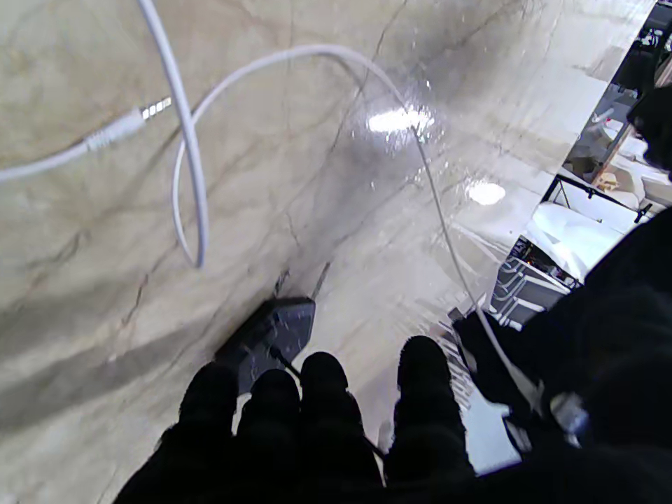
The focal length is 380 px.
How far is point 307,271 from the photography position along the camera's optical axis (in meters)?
0.297

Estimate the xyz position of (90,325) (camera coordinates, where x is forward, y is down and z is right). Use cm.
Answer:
(17.4, 3.5, -11.6)

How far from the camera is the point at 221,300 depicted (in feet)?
0.780

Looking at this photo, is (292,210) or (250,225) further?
(292,210)

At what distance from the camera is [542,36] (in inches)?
15.47

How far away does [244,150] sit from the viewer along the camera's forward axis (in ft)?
0.620

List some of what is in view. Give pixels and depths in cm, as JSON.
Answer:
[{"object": "jack plug", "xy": [150, 112], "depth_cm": 14.4}]

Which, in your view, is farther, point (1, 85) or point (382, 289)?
point (382, 289)

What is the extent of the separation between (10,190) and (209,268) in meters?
0.104

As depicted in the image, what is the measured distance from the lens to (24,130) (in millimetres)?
117

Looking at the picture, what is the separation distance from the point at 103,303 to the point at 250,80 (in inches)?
4.87

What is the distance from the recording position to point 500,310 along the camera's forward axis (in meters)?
1.145

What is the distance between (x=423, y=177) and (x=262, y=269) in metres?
0.192

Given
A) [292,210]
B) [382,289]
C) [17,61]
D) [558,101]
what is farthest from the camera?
[558,101]

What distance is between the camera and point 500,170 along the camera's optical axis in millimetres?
539

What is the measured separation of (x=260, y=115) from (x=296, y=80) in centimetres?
2.6

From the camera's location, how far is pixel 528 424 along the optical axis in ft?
0.706

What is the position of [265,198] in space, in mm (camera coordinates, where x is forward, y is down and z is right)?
(219, -31, -41)
